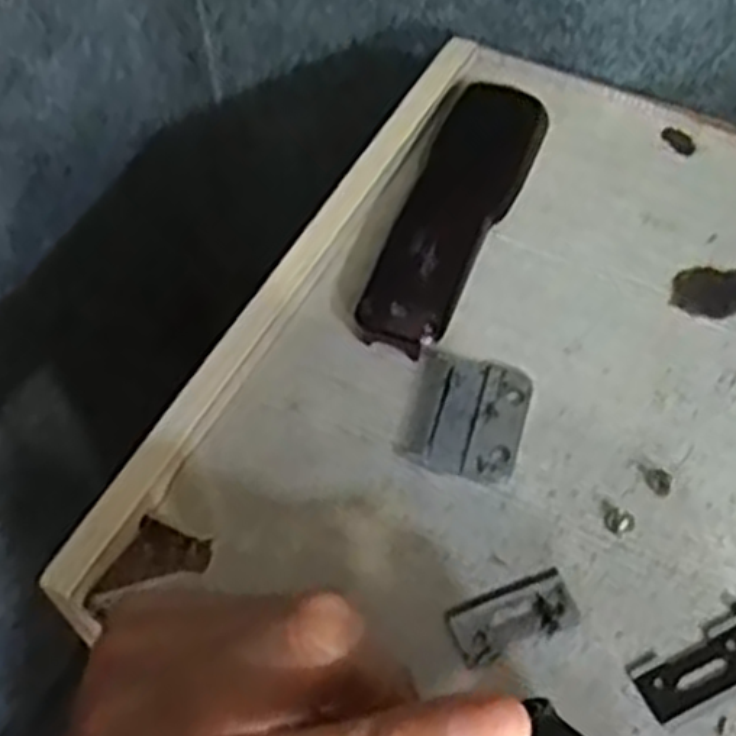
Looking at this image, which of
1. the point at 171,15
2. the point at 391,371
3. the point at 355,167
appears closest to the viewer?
the point at 391,371

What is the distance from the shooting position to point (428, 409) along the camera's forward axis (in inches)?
15.00

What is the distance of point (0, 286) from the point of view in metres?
0.64

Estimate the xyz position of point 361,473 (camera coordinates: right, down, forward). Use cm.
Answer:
(-0.2, 3.7, 37.4)

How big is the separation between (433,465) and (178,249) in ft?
1.35

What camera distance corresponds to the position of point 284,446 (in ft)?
1.25

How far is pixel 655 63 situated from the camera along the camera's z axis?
48.9cm

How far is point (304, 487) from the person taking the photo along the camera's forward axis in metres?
0.37

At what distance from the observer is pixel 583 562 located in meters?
0.35

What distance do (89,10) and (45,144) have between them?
0.08 metres

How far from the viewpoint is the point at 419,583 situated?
349 millimetres

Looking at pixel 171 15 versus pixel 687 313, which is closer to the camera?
pixel 687 313

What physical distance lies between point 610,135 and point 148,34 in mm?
333

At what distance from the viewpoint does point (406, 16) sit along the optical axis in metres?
0.55

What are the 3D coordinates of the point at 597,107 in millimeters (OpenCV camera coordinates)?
(100, -113, 464)

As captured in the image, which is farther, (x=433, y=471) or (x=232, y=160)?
(x=232, y=160)

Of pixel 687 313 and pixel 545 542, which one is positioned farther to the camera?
pixel 687 313

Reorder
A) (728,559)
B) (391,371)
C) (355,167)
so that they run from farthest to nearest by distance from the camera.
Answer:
(355,167) > (391,371) > (728,559)

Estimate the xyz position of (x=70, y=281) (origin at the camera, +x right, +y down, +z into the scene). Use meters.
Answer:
(-0.193, -0.056, 0.695)

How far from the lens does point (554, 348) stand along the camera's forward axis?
0.40 m

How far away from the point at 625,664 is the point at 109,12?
488 millimetres

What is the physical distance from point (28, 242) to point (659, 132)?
1.244 feet
